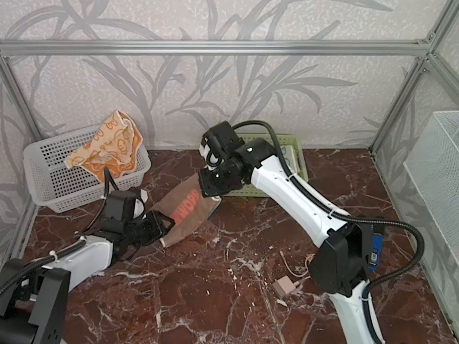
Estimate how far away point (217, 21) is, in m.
0.94
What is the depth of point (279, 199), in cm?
63.6
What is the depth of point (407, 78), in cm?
106.0
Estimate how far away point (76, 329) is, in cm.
86.2
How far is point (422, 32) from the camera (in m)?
0.96
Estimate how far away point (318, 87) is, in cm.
110.5
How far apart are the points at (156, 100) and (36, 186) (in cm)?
45.5
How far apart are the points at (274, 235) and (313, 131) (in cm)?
44.5
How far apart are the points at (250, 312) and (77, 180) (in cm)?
68.1
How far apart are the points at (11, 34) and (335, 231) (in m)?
0.96
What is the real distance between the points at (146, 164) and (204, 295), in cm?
42.6
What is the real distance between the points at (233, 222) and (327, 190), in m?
0.34
